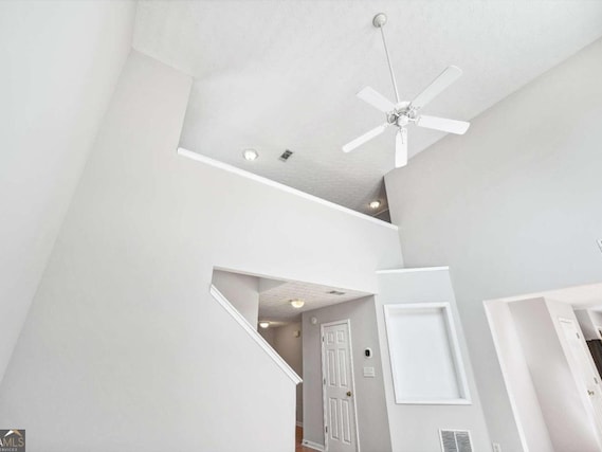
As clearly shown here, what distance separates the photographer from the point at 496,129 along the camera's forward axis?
4.36 meters

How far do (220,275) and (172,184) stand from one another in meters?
1.48

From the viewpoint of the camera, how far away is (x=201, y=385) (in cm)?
245

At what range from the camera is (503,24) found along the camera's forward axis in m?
3.40

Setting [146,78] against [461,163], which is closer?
[146,78]

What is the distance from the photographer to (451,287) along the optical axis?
436cm

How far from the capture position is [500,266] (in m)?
3.92

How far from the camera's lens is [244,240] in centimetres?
337

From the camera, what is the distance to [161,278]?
8.57 ft

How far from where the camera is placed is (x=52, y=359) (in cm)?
199

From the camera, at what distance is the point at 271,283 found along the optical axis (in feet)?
13.3

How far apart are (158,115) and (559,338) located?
21.7ft

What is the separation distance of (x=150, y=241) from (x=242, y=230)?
104cm

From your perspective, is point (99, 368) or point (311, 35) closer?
point (99, 368)

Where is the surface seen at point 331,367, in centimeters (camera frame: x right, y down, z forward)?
(55, 256, 509)

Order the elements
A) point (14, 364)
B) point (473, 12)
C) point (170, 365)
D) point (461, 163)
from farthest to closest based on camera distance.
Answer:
point (461, 163), point (473, 12), point (170, 365), point (14, 364)

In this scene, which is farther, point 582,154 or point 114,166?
point 582,154

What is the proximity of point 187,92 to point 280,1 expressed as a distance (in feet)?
5.26

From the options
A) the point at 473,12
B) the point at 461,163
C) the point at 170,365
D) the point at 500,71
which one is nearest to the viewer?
the point at 170,365

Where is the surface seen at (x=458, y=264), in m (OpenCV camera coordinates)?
(2.41, 0.58, 4.37)

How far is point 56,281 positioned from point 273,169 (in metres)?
4.17

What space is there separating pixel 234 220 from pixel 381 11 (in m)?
2.91

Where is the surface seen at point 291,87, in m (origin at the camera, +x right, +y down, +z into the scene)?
(-0.14, -2.01, 4.08)
